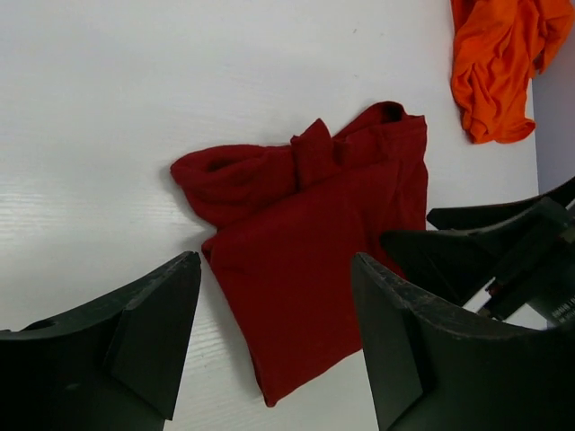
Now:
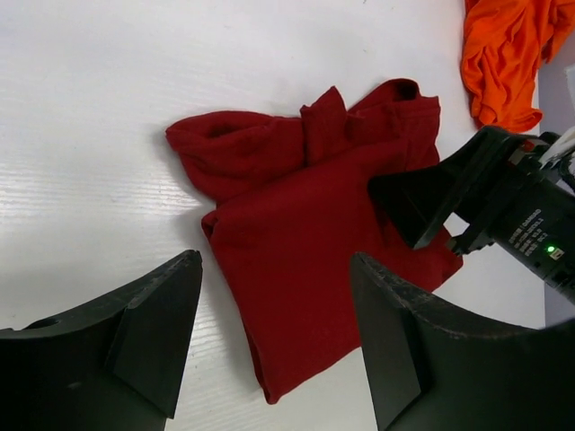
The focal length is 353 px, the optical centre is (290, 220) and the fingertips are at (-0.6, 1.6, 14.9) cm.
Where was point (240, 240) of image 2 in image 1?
[238, 261]
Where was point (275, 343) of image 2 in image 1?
[271, 352]
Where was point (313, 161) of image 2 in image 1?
[304, 185]
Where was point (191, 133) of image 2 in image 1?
[192, 168]
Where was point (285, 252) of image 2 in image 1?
[279, 271]
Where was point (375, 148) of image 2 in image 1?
[363, 169]
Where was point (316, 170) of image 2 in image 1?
[308, 193]
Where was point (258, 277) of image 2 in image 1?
[254, 294]
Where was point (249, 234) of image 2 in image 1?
[246, 256]
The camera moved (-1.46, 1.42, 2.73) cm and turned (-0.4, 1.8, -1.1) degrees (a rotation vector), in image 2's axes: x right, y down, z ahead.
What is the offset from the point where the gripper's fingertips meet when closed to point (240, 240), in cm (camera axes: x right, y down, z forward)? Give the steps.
Match in image 1: (238, 261)
Lens distortion: small
Corrected for the turn = (238, 261) rotated by (0.4, -1.8, 1.1) degrees = (226, 258)
Shift in y = 258 − 240 = 18 px
Pixels from centre = 258 − 220 = 38 px
Depth = (focal length × move down − pixels from centre × move ahead) / shift = (353 × 1.42 − 38 × 2.73) / 18 = (501.26 − 103.74) / 18 = 397.52 / 18 = 22.1 cm
Right of the camera = (x − centre x) × depth / focal length = (240 − 290) × 22.1 / 353 = -3.1 cm
Down from the camera = (y − centre y) × depth / focal length = (240 − 220) × 22.1 / 353 = 1.3 cm
Offset = (right, down, depth) − fingertips = (-3.1, 1.3, 22.1) − (-0.6, 1.6, 14.9) = (-2.5, -0.3, 7.2) cm
Between the fingers? no
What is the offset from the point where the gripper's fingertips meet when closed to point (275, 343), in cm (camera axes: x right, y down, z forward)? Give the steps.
Match in image 1: (271, 352)
Lens distortion: small
Corrected for the turn = (271, 352) rotated by (0.4, -1.8, 1.1) degrees = (257, 349)
Shift in x = 257 − 275 = -18 px
Pixels from centre = 257 − 290 = -33 px
Depth = (focal length × move right − pixels from centre × move ahead) / shift = (353 × (-1.46) − (-33) × 2.73) / (-18) = (-515.38 − (-90.09)) / (-18) = -425.29 / (-18) = 23.6 cm
Right of the camera = (x − centre x) × depth / focal length = (275 − 290) × 23.6 / 353 = -1.0 cm
Down from the camera = (y − centre y) × depth / focal length = (343 − 220) × 23.6 / 353 = 8.2 cm
Offset = (right, down, depth) − fingertips = (-1.0, 8.2, 23.6) − (-0.6, 1.6, 14.9) = (-0.4, 6.6, 8.7) cm
Between the fingers? no
